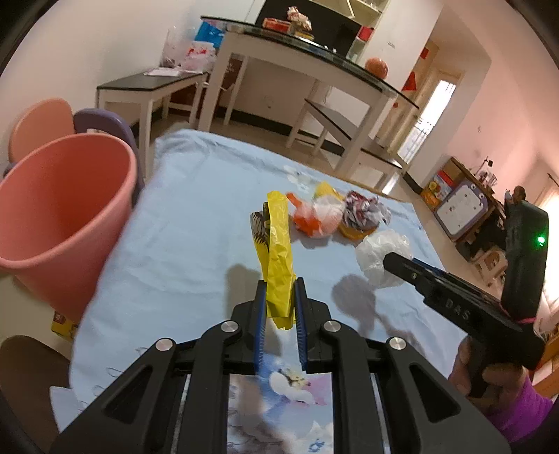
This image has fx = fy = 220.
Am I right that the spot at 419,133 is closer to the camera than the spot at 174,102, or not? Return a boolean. False
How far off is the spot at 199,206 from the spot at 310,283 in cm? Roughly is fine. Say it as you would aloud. Fifteen centimetres
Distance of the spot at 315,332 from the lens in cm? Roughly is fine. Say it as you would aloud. Seven centimetres
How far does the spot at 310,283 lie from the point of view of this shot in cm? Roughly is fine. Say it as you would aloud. Twenty-two centimetres
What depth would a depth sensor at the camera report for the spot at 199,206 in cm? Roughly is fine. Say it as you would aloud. Twenty-three centimetres
